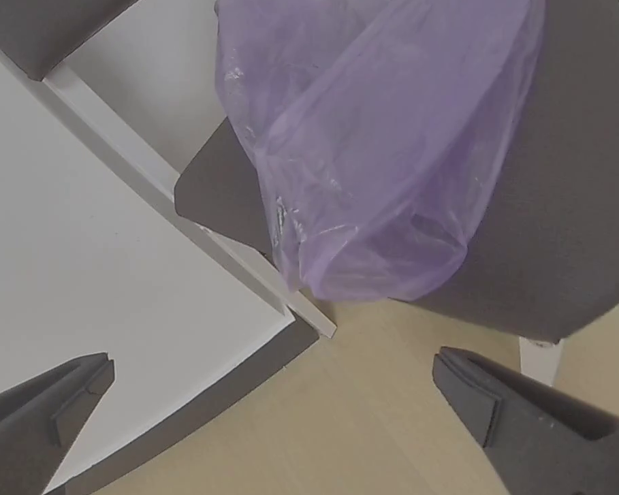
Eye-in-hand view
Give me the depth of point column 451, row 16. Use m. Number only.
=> 0.179
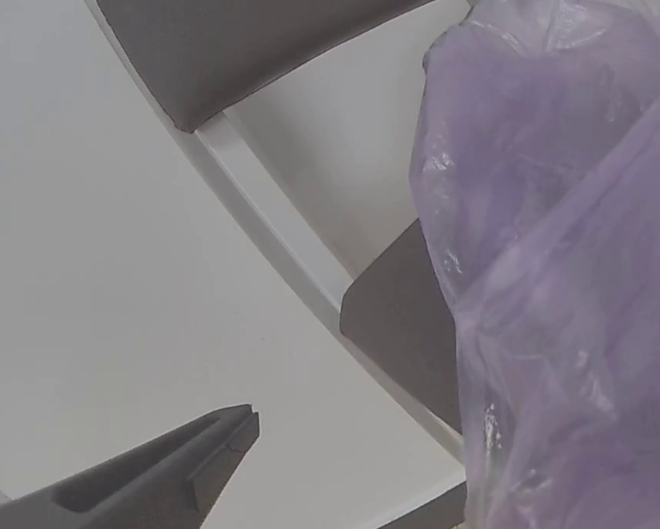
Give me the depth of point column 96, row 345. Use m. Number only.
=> 0.413
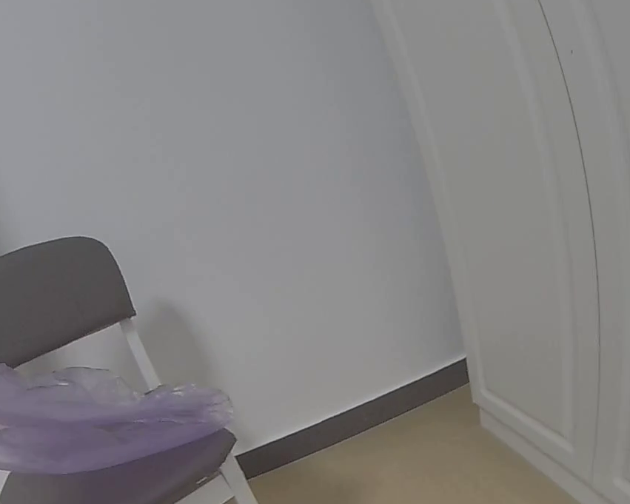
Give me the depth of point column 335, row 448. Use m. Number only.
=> 1.020
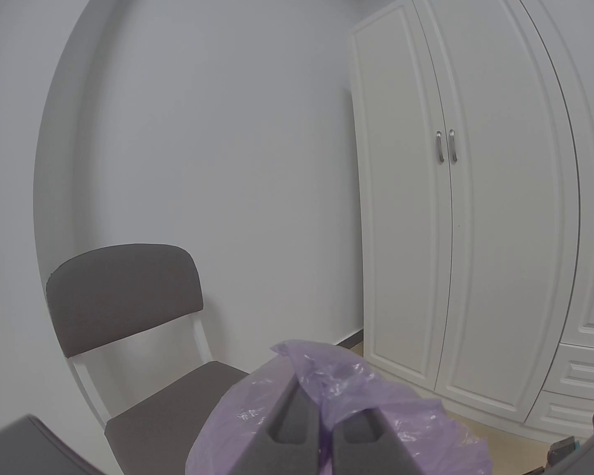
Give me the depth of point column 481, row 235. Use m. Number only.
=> 0.531
